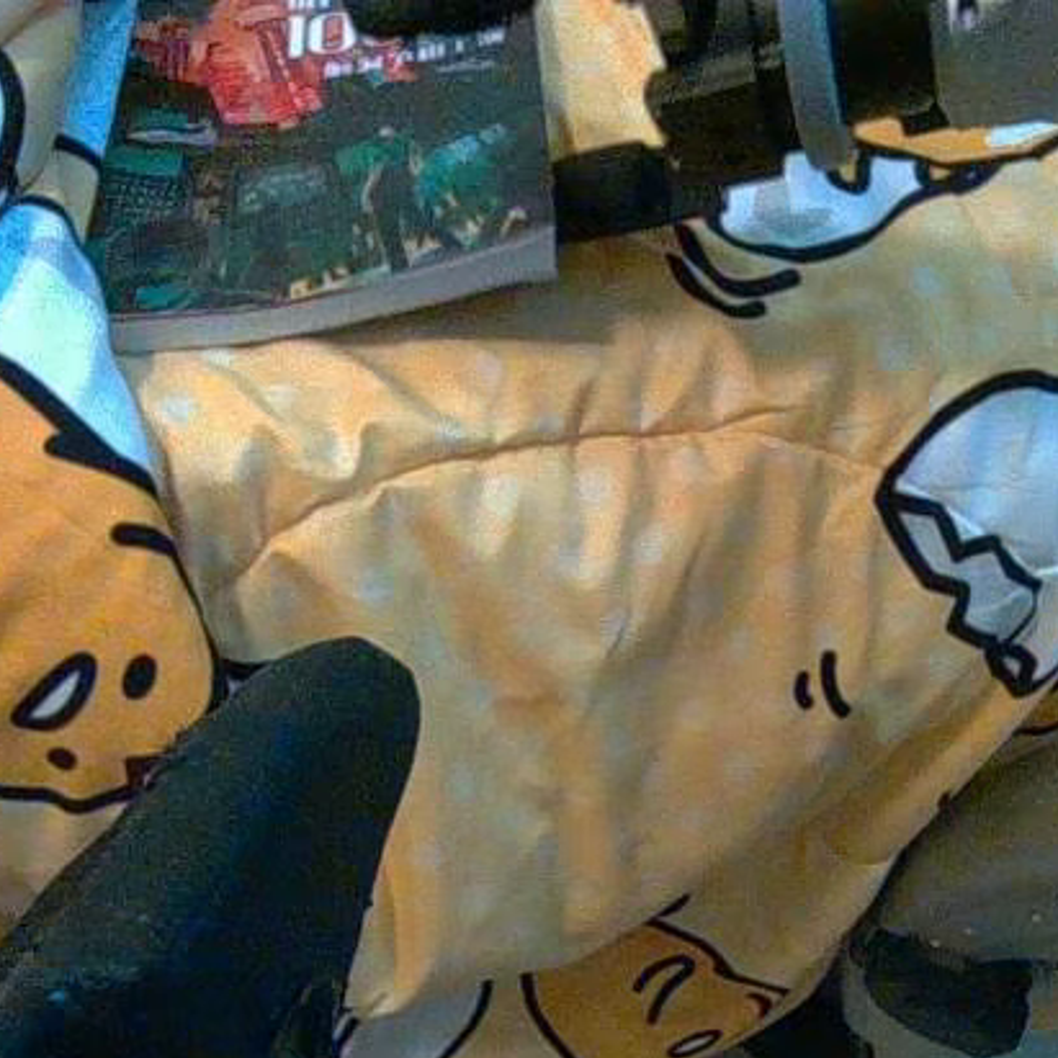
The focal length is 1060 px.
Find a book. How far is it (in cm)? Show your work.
Pixel: (312, 173)
Edge pixels: (101, 179), (547, 144)
Apparent size = √((547 − 101)² + (179 − 144)²) = 447 px
Physical size ≈ 13.9 cm
Depth = focal length × physical size / apparent size = 1060 × 13.9 / 447 = 33.0 cm
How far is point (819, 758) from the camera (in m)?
0.368
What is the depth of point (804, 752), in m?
0.365
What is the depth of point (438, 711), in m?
0.306
